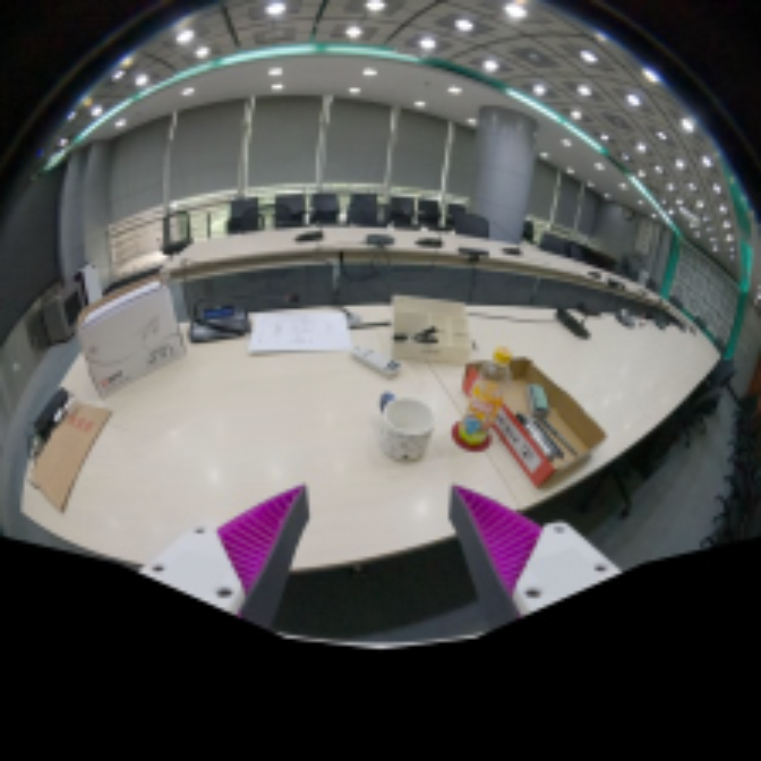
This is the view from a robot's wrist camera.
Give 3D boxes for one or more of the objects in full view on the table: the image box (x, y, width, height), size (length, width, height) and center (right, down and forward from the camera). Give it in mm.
- white mug: [380, 394, 55, 68]; [102, 96, 79]; [50, 95, 545] mm

